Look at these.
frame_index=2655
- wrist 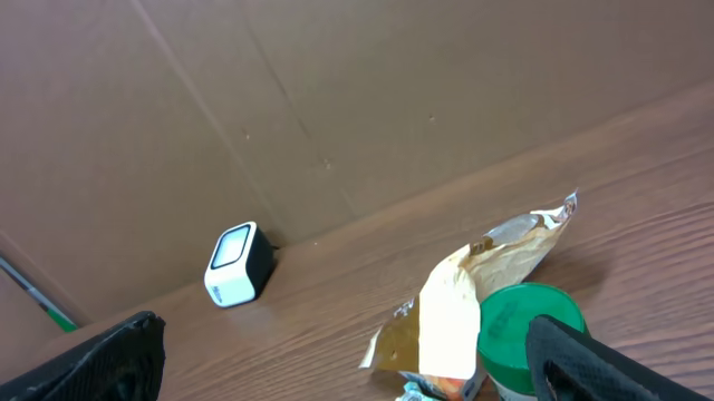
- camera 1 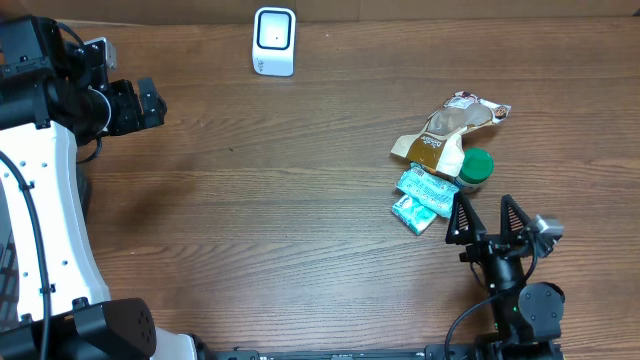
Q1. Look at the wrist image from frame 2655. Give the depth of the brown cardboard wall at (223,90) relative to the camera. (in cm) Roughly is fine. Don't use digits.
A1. Sixty centimetres.

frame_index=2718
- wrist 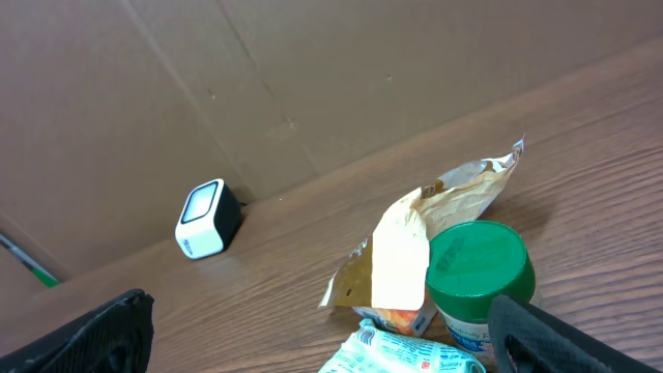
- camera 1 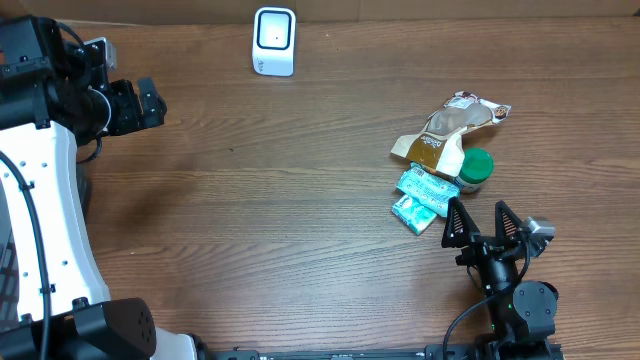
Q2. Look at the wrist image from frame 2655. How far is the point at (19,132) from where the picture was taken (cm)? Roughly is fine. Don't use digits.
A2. Seventy centimetres.

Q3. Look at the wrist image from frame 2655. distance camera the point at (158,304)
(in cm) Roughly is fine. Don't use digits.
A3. Seventy-seven centimetres.

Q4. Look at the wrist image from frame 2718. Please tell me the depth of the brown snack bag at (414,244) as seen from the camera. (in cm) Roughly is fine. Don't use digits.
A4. Twenty-three centimetres.

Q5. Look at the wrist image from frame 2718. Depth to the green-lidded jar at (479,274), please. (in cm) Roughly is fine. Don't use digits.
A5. Twenty centimetres.

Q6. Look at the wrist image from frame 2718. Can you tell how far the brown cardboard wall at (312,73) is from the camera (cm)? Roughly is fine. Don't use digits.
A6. Fifty-seven centimetres.

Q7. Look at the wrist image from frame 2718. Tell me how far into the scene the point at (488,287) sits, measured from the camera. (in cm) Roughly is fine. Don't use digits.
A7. Nineteen centimetres.

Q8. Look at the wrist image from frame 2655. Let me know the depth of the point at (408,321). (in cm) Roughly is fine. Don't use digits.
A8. Twenty-six centimetres.

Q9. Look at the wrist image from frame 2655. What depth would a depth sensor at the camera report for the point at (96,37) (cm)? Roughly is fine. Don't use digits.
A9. Fifty-nine centimetres.

